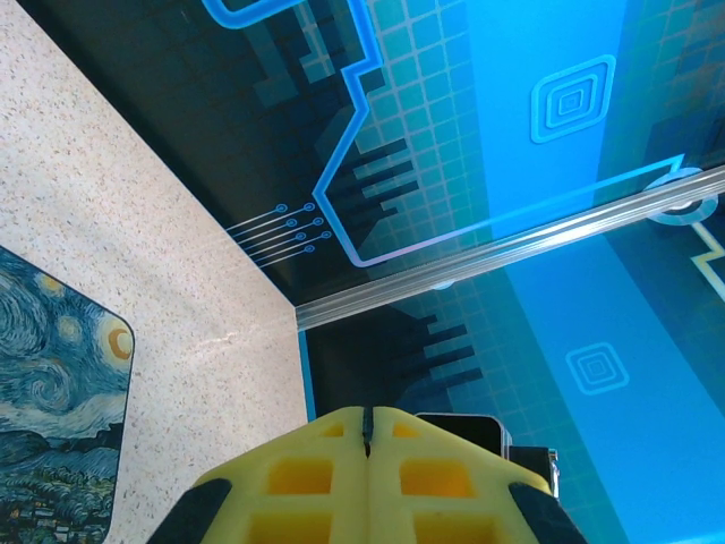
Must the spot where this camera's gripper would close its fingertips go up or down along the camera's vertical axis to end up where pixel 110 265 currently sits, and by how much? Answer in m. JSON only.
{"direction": "up", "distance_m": 0.039}

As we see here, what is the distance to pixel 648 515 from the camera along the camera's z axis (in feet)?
1.922

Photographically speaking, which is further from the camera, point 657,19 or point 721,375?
point 721,375

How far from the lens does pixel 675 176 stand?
0.802 m

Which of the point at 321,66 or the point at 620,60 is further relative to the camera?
the point at 620,60

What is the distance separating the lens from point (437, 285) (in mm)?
863

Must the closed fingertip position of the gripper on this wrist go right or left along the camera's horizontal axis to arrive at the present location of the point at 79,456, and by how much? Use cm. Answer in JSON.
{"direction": "left", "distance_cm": 14.2}

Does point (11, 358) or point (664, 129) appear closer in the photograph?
point (11, 358)

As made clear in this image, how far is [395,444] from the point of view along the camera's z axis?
2.89 inches

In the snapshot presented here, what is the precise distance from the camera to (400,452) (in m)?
0.070

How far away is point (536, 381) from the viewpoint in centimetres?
72.2

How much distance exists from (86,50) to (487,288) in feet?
2.285

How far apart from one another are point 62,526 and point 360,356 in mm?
660

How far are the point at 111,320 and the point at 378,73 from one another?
42.2cm

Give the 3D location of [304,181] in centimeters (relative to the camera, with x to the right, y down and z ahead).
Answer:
(-8.6, -13.2, 65.1)

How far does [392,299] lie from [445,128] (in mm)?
365

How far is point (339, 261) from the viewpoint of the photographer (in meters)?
0.816

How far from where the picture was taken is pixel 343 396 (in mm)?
810

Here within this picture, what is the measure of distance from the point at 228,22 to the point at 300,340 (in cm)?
56.9

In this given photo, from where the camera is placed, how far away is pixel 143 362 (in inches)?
15.56

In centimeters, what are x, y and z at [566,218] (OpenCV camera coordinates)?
(38.6, -10.0, 82.8)

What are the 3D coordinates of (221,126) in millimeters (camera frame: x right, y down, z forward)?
(-177, -182, 552)

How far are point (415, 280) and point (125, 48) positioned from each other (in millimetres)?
599

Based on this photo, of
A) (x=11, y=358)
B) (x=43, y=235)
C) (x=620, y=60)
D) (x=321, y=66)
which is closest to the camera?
(x=11, y=358)

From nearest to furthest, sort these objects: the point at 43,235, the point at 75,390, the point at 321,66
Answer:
the point at 75,390 < the point at 43,235 < the point at 321,66

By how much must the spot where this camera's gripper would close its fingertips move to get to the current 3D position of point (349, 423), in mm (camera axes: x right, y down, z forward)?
(-4, -6, -12)

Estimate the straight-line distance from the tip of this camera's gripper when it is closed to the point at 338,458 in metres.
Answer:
0.025
